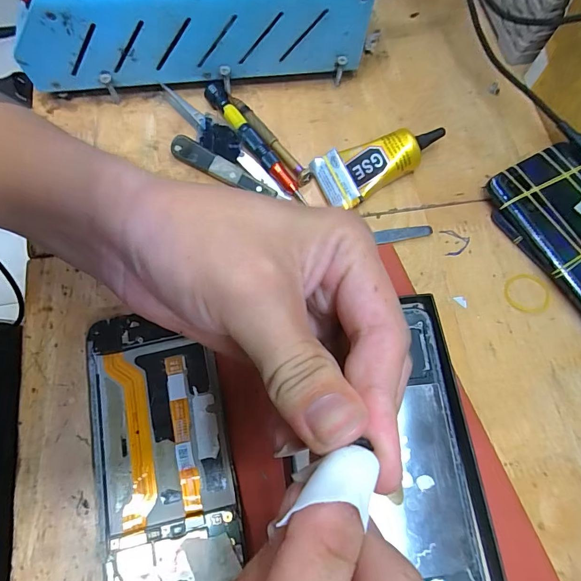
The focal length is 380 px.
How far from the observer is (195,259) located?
0.379 ft

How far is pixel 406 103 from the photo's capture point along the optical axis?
299 mm

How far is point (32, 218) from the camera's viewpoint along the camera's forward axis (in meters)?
0.183

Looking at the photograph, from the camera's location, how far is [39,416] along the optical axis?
0.225 metres

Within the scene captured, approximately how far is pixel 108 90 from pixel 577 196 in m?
0.347

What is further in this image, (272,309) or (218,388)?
(218,388)

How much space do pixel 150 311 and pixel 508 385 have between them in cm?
21.8

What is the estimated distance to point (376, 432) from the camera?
103mm

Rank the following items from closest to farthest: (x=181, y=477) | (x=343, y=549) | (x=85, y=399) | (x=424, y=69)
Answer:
1. (x=343, y=549)
2. (x=181, y=477)
3. (x=85, y=399)
4. (x=424, y=69)

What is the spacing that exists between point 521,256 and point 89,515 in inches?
12.43

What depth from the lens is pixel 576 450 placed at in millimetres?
227

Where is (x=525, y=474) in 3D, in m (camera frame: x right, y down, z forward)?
(0.139, 0.109, 0.222)

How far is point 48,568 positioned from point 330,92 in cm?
36.2

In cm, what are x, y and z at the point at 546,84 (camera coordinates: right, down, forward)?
(19.1, -15.4, 28.1)

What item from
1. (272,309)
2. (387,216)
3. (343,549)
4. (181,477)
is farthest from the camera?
(387,216)

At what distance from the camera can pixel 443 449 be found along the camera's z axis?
0.687 ft

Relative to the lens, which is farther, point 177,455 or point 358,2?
point 358,2

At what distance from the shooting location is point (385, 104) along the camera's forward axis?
0.978 feet

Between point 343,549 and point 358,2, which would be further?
point 358,2

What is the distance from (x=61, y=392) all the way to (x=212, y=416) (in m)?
0.096

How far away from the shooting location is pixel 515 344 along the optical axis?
0.245m

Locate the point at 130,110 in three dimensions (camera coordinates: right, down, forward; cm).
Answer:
(-12.5, -14.0, 29.4)

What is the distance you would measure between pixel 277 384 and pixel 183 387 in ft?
0.411
